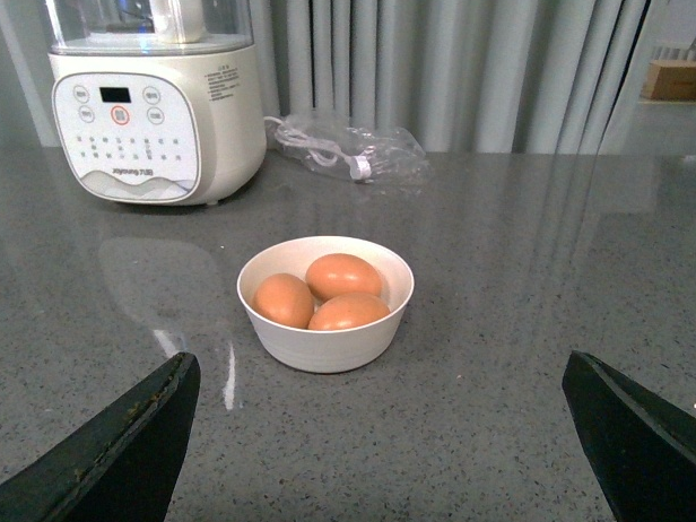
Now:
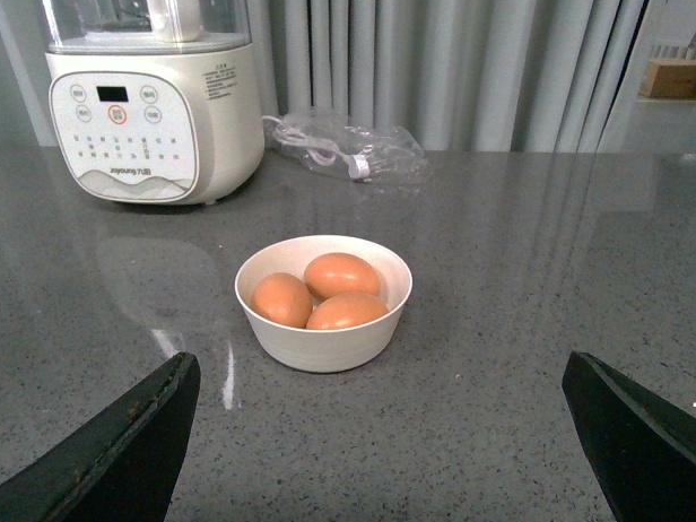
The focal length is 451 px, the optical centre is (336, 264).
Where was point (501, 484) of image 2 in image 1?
[502, 484]
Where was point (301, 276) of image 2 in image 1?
[303, 277]
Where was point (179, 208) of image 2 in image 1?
[180, 209]
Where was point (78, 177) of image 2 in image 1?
[80, 178]
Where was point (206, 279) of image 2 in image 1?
[208, 280]
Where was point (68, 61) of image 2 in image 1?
[71, 62]
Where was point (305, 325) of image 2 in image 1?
[307, 326]
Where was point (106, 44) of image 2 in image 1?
[109, 45]
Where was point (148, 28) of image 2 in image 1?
[151, 29]
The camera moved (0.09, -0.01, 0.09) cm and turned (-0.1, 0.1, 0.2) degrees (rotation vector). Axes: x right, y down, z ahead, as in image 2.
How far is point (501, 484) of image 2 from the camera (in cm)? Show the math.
In image 1: (502, 484)
Lens distortion: small
With the camera's turn undone = (502, 484) rotated by (0.1, -0.1, -0.2) degrees = (502, 482)
Shift in y = 482 - 484 = -2 px, too small to triangulate
Depth by eye ≈ 22.5 cm
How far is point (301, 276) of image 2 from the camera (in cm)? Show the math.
In image 1: (303, 277)
Lens distortion: small
With the camera's turn undone = (303, 277) rotated by (0.1, -0.1, -0.2) degrees = (302, 276)
Shift in x = 302 - 301 = 1 px, too small to triangulate
Depth by eye ≈ 35.1 cm
